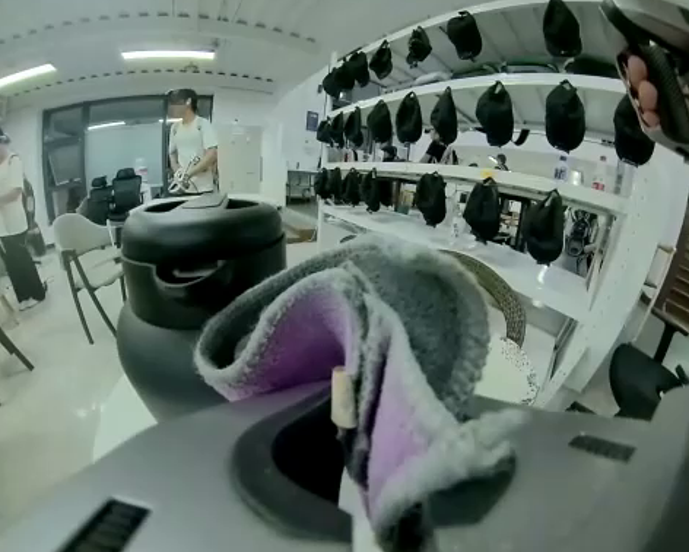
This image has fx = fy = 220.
Q: closer one? the point at (305,102) / the point at (324,149)
Tell me briefly.
A: The point at (324,149) is closest.
Q: Depth of the point at (333,119) from the viewer? [feet] Tell me briefly.
A: Approximately 4.8 ft.
Q: Which is further into the scene, the point at (488,273) or the point at (256,151)? Tell me briefly.
A: The point at (256,151) is further.
Q: Estimate the distance from the camera to the point at (225,129). [feet] Tell me briefly.
A: The point at (225,129) sits about 11.1 ft away.
Q: Compute the depth of the point at (556,278) in camera coordinates. [feet] Tell me briefly.
A: The depth is 2.7 ft.
Q: Next, the distance between the point at (556,278) and the point at (333,119). [feet] Tell me briefly.
A: Roughly 5.9 ft in a straight line.
